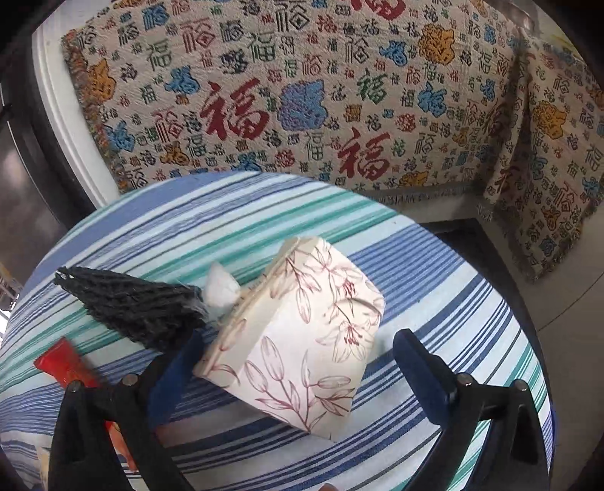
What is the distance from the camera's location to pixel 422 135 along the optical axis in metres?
0.387

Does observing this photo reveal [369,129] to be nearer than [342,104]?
No

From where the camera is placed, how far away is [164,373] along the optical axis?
0.221 ft

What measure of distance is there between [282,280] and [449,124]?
0.527 metres

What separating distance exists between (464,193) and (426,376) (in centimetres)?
69.6

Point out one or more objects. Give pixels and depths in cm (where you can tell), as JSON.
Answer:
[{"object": "floral tissue box", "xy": [302, 332], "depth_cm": 8.0}, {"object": "patterned throw", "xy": [302, 113], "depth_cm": 34.6}, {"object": "red wrapper", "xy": [64, 366]}, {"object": "net", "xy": [140, 306]}]

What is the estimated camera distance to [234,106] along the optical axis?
316 millimetres

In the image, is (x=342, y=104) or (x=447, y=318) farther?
(x=342, y=104)

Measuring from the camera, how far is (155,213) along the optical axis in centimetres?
19.6

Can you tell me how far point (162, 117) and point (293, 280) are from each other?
405 millimetres

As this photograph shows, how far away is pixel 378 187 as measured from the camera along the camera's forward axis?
0.494 meters

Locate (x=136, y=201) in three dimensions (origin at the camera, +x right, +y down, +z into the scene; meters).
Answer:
(-0.190, -0.069, 0.218)

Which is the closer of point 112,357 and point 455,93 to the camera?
point 112,357

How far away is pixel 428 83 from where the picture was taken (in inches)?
11.51

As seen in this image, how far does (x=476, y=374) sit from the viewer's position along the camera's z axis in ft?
0.296

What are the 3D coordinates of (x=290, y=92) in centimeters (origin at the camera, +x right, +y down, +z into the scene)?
(-1.3, -27.6, 30.9)

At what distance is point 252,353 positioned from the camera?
0.071 metres

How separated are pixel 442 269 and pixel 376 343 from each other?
74 mm
